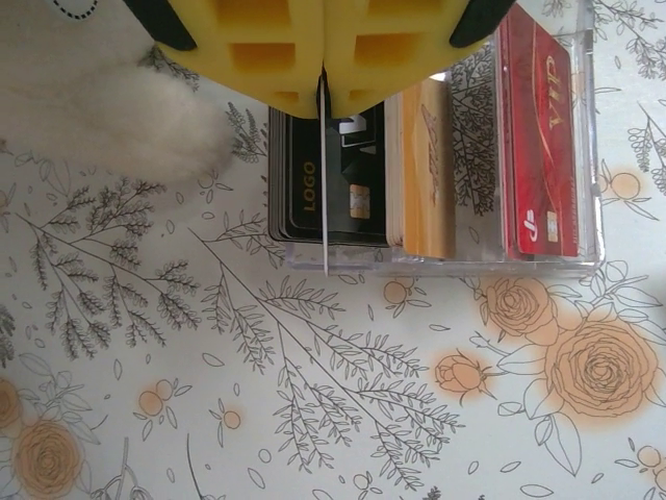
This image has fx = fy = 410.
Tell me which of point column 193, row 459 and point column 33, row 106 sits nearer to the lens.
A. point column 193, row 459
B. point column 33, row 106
B. point column 33, row 106
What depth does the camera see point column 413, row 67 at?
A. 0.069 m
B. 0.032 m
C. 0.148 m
A. 0.069 m
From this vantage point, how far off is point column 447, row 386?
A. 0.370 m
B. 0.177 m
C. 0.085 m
B. 0.177 m
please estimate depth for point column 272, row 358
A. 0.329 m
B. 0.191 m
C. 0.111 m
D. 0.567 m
B. 0.191 m
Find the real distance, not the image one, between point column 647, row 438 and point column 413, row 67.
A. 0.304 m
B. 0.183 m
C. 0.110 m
B. 0.183 m
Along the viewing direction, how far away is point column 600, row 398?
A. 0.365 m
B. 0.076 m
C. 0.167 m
C. 0.167 m
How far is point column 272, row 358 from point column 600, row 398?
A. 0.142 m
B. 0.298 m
A. 0.142 m
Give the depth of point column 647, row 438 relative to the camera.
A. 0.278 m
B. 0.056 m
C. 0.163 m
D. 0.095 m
C. 0.163 m
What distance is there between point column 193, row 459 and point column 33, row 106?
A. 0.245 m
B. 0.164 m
B. 0.164 m
